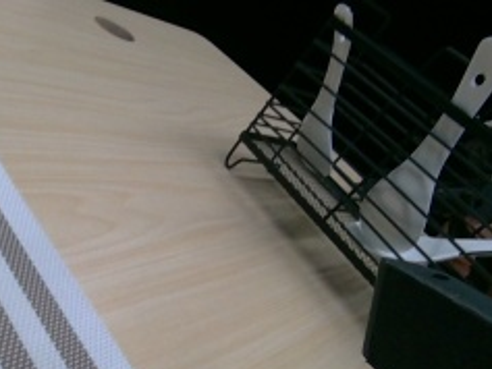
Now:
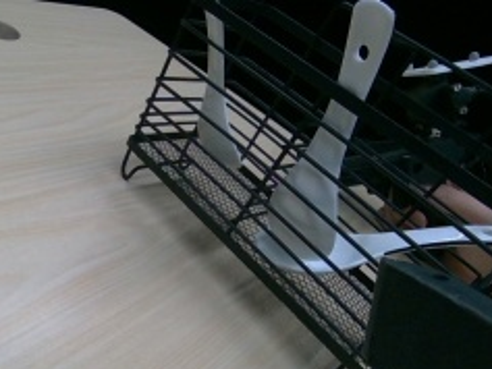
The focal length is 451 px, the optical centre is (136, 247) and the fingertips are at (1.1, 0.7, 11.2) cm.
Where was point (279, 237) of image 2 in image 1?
[375, 226]
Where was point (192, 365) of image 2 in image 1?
[287, 317]
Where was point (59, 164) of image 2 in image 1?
[176, 145]
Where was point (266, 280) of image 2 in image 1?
[356, 262]
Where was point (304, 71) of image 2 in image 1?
[418, 86]
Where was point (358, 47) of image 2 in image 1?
[475, 75]
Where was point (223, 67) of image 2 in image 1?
[340, 77]
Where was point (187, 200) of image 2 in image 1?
[289, 187]
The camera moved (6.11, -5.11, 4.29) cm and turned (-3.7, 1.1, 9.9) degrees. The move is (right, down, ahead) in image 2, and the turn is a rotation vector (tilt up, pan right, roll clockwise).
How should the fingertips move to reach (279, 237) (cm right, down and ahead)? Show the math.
Match in image 1: (375, 226)
Lens distortion: small
Without the rotation = (375, 226) rotated by (3.7, -1.1, -9.9) degrees = (356, 157)
Shift in y = 157 - 237 = -80 px
Pixels from centre = 157 - 247 = -90 px
Depth = (focal length * move down - pixels from centre * move ahead) / shift = (451 * (-5.11) - (-90) * 4.29) / (-80) = (-2304.61 - (-386.1)) / (-80) = -1918.51 / (-80) = 24.0 cm
Right of the camera = (x - centre x) * depth / focal length = (279 - 136) * 24.0 / 451 = 7.6 cm
Down from the camera = (y - centre y) * depth / focal length = (237 - 247) * 24.0 / 451 = -0.5 cm
From the fingertips = (right, down, depth) - fingertips = (7.6, -0.5, 24.0) - (1.1, 0.7, 11.2) = (6.5, -1.2, 12.8) cm
Between the fingers? no
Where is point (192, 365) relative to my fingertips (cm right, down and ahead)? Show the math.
Match in image 1: (287, 317)
Lens distortion: small
Without the rotation = (287, 317) rotated by (3.7, -1.1, -9.9) degrees = (284, 261)
Shift in y = 261 - 365 = -104 px
Pixels from centre = 261 - 247 = 14 px
Depth = (focal length * move down - pixels from centre * move ahead) / shift = (451 * (-5.11) - 14 * 4.29) / (-104) = (-2304.61 - 60.06) / (-104) = -2364.67 / (-104) = 22.7 cm
Right of the camera = (x - centre x) * depth / focal length = (192 - 136) * 22.7 / 451 = 2.8 cm
Down from the camera = (y - centre y) * depth / focal length = (365 - 247) * 22.7 / 451 = 5.9 cm
From the fingertips = (right, down, depth) - fingertips = (2.8, 5.9, 22.7) - (1.1, 0.7, 11.2) = (1.7, 5.2, 11.5) cm
Between the fingers? no
